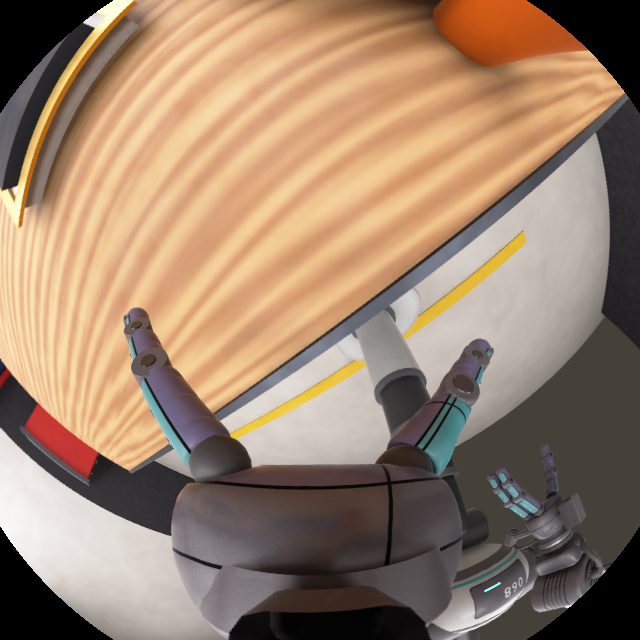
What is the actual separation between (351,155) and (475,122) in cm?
8.8

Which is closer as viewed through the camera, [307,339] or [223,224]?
[223,224]

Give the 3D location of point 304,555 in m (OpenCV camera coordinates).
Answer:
(-0.002, 0.029, 0.017)

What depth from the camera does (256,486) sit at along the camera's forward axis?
2.7 cm

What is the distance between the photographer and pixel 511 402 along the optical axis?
2.005m

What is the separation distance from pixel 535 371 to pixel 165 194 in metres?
3.061

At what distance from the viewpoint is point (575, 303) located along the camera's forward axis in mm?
1249

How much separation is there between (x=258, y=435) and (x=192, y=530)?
2.084 meters

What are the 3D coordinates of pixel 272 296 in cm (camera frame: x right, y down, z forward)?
(-2.9, -1.4, 13.8)

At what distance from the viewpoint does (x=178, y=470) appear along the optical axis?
98.53 inches

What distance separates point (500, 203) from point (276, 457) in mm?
2538

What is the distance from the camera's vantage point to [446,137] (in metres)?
0.087

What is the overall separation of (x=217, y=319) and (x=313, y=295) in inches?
2.64

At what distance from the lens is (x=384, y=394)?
1.827ft

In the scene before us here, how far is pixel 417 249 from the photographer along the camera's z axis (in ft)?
0.414

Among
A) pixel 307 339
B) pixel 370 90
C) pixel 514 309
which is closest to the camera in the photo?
pixel 370 90

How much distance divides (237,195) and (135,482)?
12.765 feet

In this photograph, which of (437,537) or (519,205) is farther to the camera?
(519,205)

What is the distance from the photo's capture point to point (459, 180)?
10.2cm

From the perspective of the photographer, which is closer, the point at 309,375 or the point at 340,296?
the point at 340,296

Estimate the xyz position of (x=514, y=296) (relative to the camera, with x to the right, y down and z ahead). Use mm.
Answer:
(1321, -160, 1161)

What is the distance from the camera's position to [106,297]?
126 millimetres

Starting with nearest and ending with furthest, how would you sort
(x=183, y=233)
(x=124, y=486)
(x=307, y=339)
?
(x=183, y=233)
(x=307, y=339)
(x=124, y=486)
